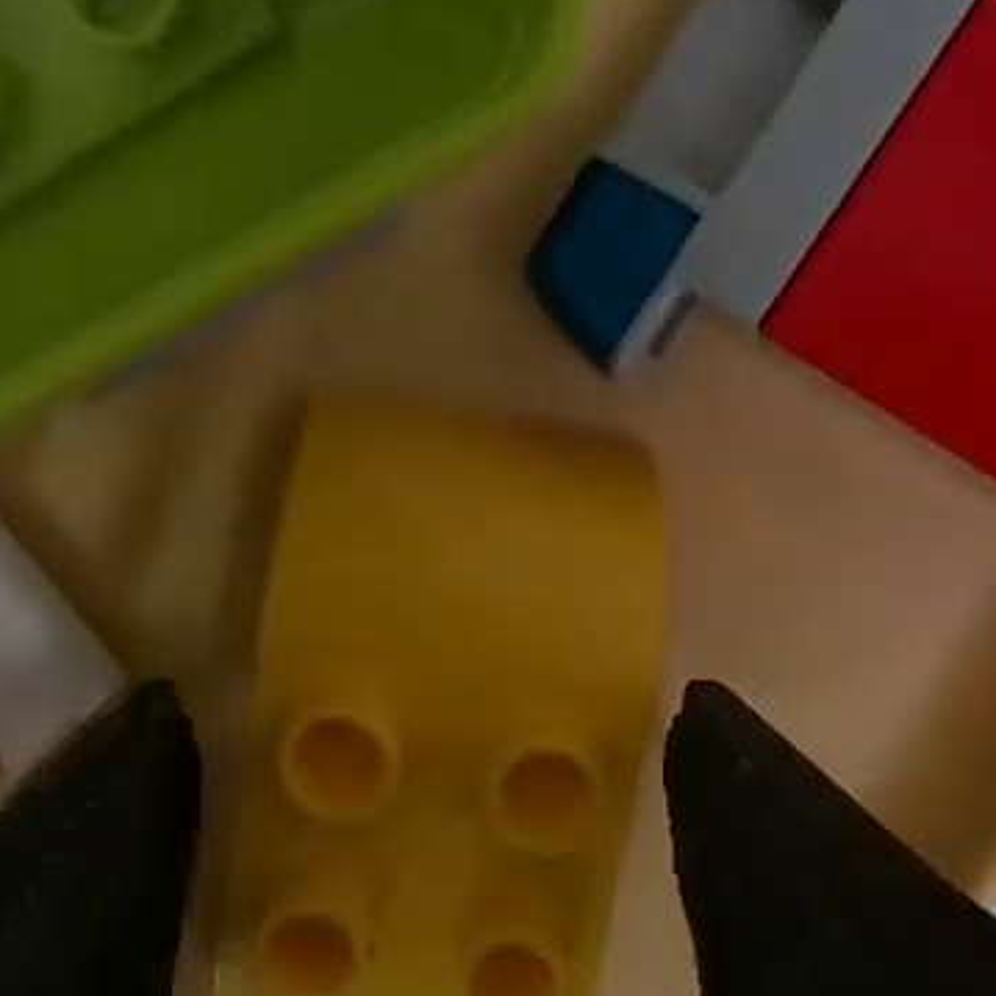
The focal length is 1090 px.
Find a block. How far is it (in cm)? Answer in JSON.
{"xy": [461, 620], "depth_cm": 8.1}
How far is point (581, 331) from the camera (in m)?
0.09
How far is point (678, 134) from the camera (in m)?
0.09
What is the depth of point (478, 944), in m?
0.08
